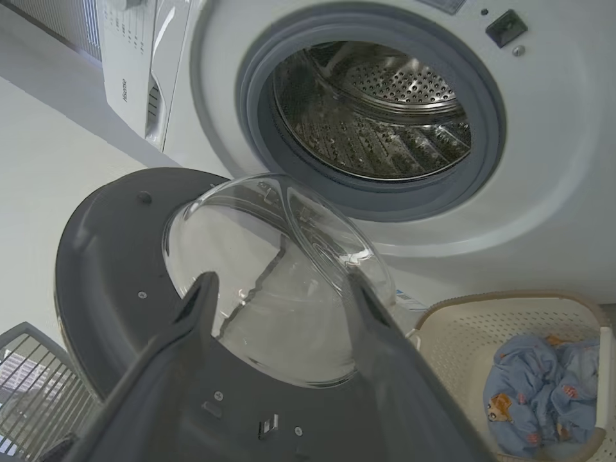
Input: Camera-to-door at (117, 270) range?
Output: 238 mm
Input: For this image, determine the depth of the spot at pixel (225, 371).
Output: 231 mm
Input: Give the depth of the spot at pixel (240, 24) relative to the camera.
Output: 309 mm
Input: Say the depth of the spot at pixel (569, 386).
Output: 390 mm
